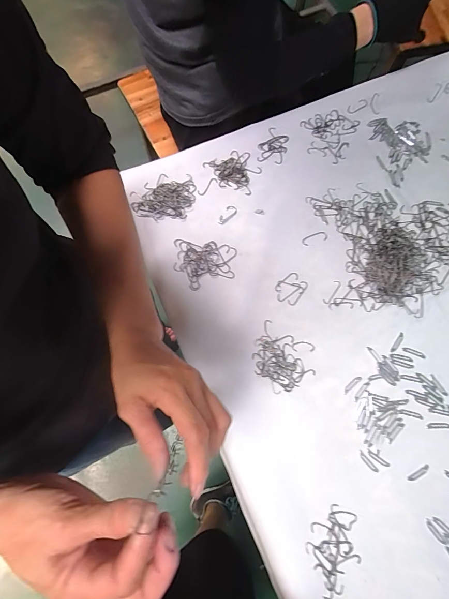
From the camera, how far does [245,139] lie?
504 millimetres

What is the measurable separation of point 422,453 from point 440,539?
98 mm

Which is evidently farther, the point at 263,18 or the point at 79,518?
the point at 263,18

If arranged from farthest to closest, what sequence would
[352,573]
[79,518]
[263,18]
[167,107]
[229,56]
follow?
1. [167,107]
2. [229,56]
3. [263,18]
4. [352,573]
5. [79,518]

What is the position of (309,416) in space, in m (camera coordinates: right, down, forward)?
(0.116, 0.160, 0.409)

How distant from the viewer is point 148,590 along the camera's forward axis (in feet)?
0.624

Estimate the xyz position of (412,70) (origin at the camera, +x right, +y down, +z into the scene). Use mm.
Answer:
(343, -419, 546)

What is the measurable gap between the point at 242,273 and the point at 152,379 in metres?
0.264

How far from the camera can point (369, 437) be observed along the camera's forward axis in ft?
1.317

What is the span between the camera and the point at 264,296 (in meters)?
0.445

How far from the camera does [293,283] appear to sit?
1.481 feet

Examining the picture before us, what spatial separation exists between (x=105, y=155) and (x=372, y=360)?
42.2 cm

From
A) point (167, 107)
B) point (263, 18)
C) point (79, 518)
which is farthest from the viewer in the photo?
point (167, 107)

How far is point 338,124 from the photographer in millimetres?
515

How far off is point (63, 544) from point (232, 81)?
1.972ft

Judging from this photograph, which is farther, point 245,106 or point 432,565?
point 245,106

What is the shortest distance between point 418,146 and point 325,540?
2.001 ft

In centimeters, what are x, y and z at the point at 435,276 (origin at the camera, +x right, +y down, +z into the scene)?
(32.2, -3.4, 45.5)

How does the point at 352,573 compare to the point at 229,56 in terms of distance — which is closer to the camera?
the point at 352,573

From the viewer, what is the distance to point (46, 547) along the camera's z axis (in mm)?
179

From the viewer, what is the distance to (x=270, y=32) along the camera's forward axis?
428 mm

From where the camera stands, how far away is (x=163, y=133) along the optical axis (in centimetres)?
69.7

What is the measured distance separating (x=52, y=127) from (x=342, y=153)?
448 millimetres
